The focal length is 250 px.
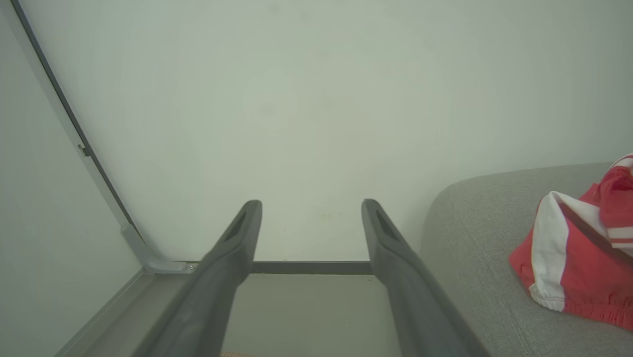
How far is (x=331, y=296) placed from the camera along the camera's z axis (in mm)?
673

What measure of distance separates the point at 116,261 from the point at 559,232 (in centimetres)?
102.2

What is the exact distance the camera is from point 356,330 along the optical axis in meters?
0.568

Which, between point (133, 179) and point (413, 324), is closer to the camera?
point (413, 324)

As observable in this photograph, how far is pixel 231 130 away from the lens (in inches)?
24.47

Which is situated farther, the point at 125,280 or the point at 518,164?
the point at 125,280

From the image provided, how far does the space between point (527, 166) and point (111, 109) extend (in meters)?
0.987

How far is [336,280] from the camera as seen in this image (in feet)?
2.359

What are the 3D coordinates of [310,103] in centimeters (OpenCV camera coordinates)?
(-1.1, -15.7, 55.1)

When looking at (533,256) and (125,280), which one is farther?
(125,280)

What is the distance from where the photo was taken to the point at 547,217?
0.666 ft

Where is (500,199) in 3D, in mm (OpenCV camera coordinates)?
(275, 30, 365)

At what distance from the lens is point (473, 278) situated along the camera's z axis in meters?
0.293

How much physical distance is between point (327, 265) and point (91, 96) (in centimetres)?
78.1

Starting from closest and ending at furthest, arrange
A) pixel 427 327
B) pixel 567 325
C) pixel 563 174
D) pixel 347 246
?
pixel 427 327, pixel 567 325, pixel 563 174, pixel 347 246

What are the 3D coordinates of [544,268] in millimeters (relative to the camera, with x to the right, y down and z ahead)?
(197, 77, 202)

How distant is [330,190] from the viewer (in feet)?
2.058

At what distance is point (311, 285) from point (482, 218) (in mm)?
516

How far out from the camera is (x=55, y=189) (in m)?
0.646

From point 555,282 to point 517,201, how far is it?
18.0 centimetres

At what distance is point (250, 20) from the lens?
51.1cm

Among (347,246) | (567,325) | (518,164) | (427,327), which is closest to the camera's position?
(427,327)

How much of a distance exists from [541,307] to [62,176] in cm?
99.9
